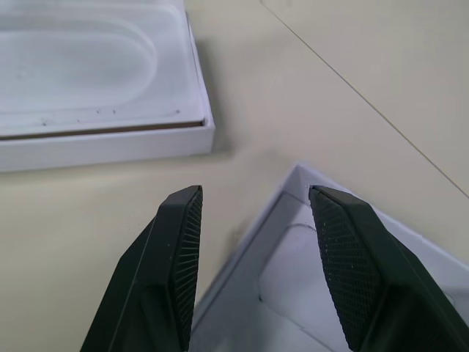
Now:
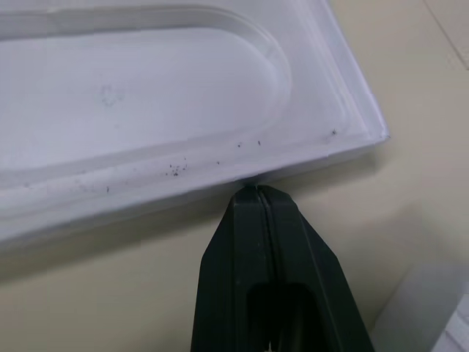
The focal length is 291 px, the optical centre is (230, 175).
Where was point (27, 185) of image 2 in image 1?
out of view
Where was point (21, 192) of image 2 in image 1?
out of view
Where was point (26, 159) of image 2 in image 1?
out of view
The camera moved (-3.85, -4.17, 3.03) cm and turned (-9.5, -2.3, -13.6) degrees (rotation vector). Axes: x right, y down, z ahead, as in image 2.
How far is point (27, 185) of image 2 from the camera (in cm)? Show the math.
Same point in image 1: out of view, so can't triangulate
Depth ~ 8.0 cm
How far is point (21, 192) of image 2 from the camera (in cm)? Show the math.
Same point in image 1: out of view, so can't triangulate
Depth ~ 7.9 cm
